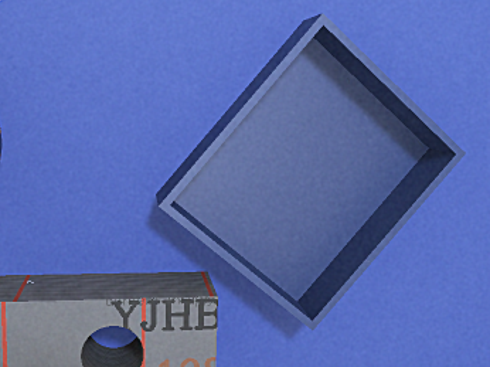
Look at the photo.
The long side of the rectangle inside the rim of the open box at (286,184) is 74 mm.
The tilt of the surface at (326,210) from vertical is 90°.
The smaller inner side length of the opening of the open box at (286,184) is 63 mm.
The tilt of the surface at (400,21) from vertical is 90°.
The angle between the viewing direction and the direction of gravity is 14°.
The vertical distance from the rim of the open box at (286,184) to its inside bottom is 19 mm.
